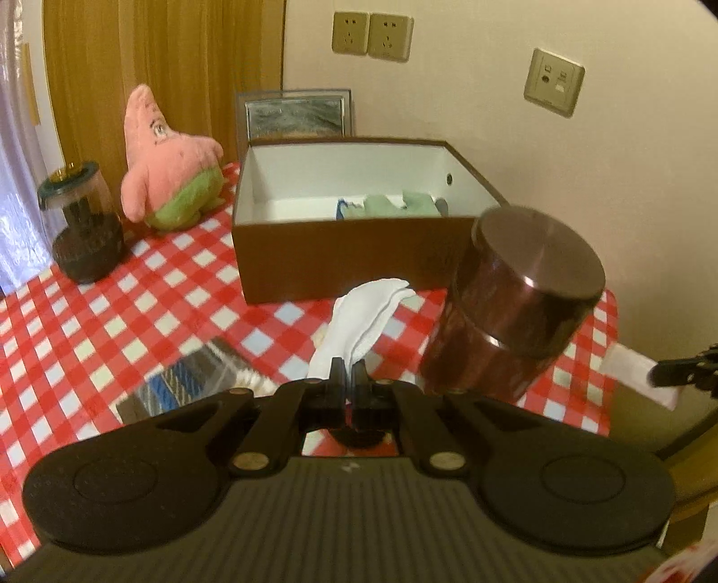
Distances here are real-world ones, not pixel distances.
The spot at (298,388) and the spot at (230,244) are 16.5 in apart.
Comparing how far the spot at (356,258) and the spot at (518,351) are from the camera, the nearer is the spot at (518,351).
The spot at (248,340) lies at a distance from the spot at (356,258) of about 5.9 in.
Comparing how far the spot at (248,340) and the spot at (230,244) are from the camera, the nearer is the spot at (248,340).
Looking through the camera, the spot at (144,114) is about 15.9 in away.
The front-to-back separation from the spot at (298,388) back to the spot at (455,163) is 16.6 in.
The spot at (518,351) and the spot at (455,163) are 15.9 in apart.
